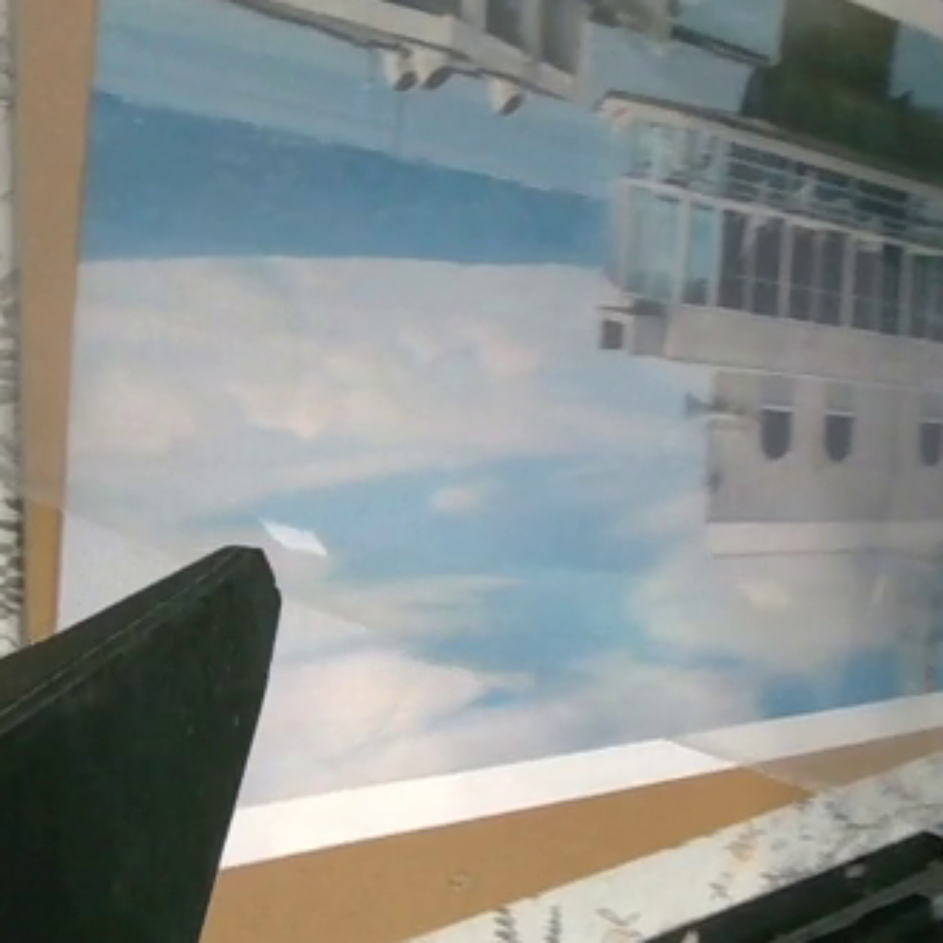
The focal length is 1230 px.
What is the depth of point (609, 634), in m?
0.393
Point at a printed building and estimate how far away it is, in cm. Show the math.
Pixel: (816, 276)
Endpoints: (807, 550), (812, 150)
Span in pixels = √((812 - 807)² + (550 - 150)²) = 400 px
Physical span ≈ 14.9 cm
Distance = focal length × physical span / span in pixels = 1230 × 14.9 / 400 = 45.8 cm
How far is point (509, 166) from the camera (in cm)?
36.2
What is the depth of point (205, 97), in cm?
30.2
